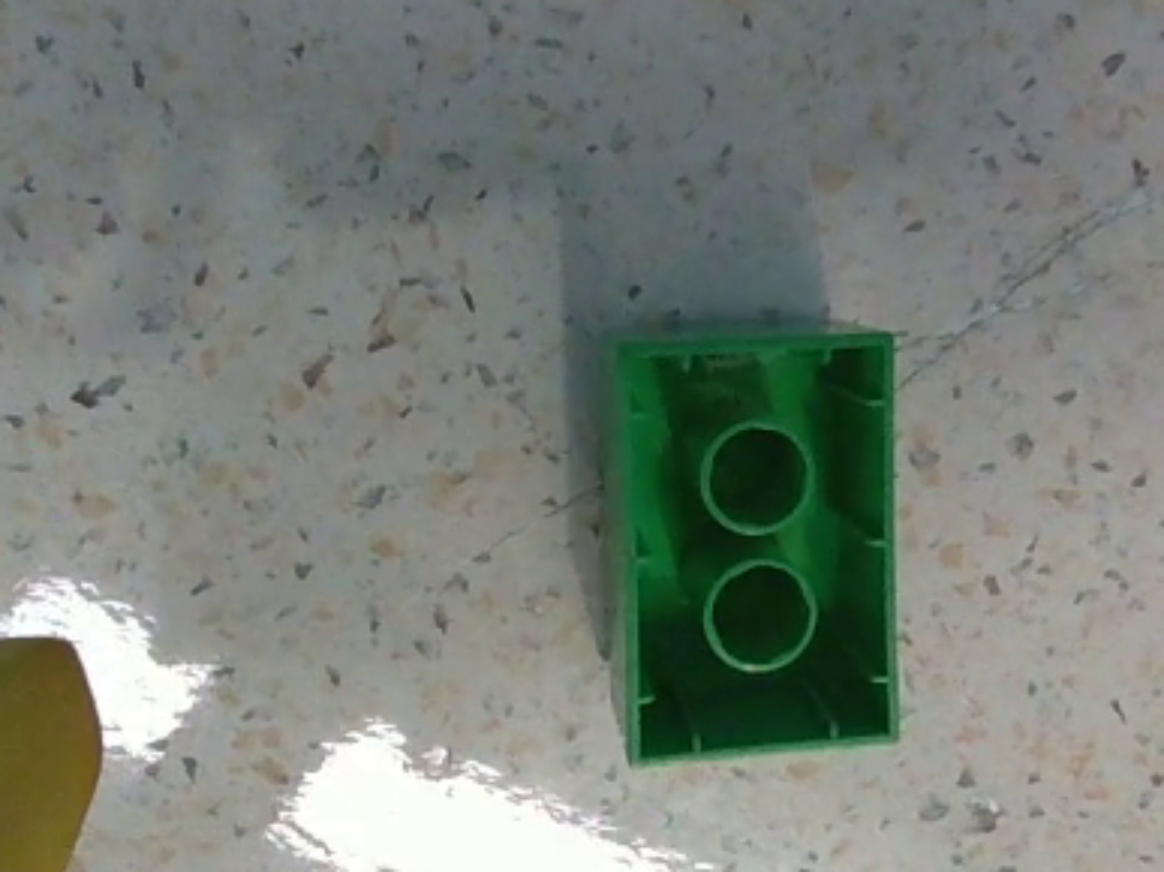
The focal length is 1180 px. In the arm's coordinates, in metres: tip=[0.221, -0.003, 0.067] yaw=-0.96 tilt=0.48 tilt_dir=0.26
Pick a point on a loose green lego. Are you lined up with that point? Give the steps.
Loose green lego: pixel (759, 539)
Where the gripper would land: (603, 560)
Error right in the picture ≈ 0.018 m
Error up in the picture ≈ 0.002 m
Picture right, in the arm's axes = (cos(yaw), sin(yaw)) = (cos(-0.96), sin(-0.96)) = (0.574, -0.819)
Picture up, in the arm's axes = (-sin(yaw), cos(yaw)) = (0.819, 0.574)
Move = error right × picture right + error up × picture up = 0.018 × (0.574, -0.819) + 0.002 × (0.819, 0.574) = (0.012, -0.014) m
New position = tip + move = (0.221, -0.003) + (0.012, -0.014) = (0.233, -0.017) m
Distance to move = √(0.012² + (-0.014)²) = 0.018 m
Lined up (within 0.02 m)? 0.018 < 0.02, so yes
